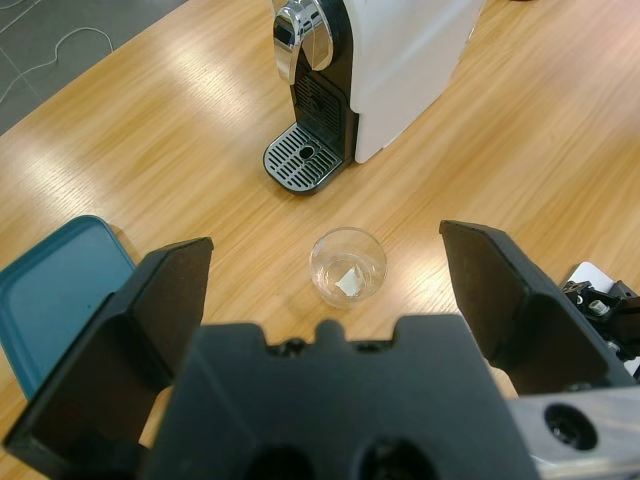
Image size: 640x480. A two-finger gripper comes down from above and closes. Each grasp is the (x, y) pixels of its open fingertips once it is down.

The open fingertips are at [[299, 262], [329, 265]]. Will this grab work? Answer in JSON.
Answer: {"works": true}

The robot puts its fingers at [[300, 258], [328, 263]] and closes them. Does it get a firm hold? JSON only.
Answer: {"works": true}

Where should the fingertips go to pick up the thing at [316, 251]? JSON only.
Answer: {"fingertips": [[293, 282], [340, 230]]}

